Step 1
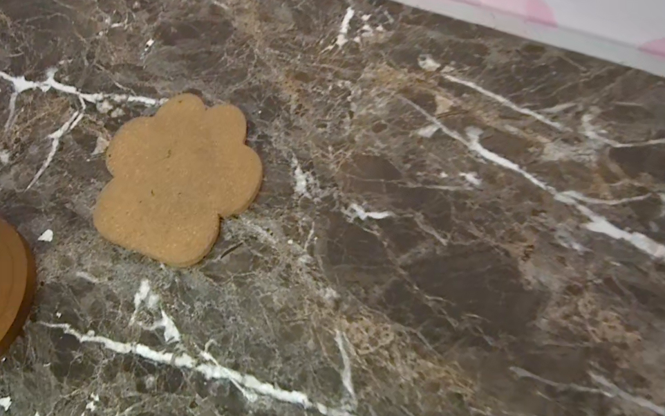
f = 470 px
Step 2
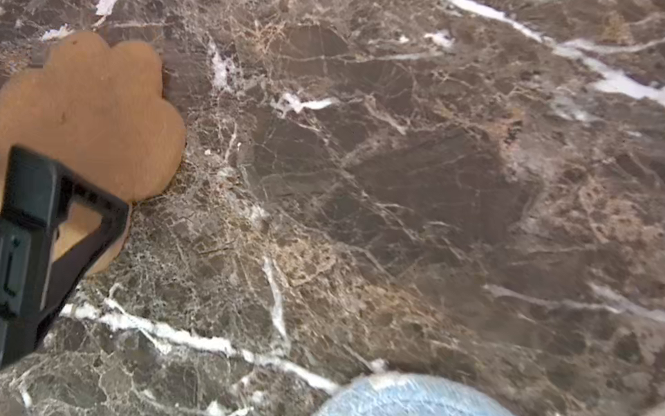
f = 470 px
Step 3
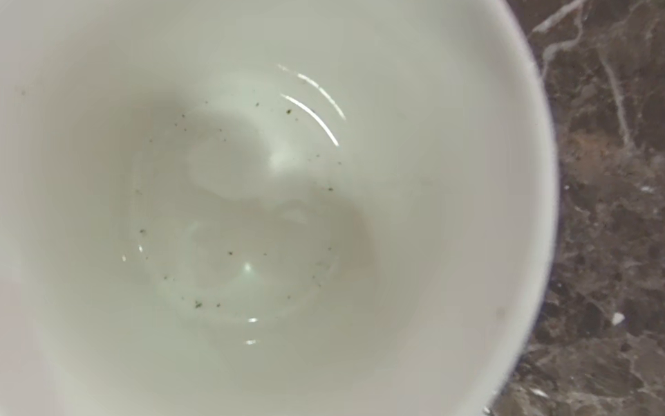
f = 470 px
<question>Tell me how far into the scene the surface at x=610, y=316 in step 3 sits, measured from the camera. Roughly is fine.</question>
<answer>22 cm.</answer>
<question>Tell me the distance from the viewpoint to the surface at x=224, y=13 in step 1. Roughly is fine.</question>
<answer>I'd estimate 39 cm.</answer>
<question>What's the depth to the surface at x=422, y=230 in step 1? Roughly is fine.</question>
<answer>Maybe 31 cm.</answer>
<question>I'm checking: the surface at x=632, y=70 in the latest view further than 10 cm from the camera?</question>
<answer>yes</answer>
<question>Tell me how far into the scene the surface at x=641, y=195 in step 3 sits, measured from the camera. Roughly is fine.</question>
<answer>It's roughly 22 cm from the lens.</answer>
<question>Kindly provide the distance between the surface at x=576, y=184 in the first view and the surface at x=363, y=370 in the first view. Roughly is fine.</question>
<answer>Looks like 17 cm.</answer>
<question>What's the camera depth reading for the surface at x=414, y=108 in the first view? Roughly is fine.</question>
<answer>Roughly 35 cm from the viewpoint.</answer>
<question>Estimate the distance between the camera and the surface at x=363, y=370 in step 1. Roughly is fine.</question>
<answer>27 cm.</answer>
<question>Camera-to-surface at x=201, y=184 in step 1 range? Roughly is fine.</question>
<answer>Estimated at 31 cm.</answer>
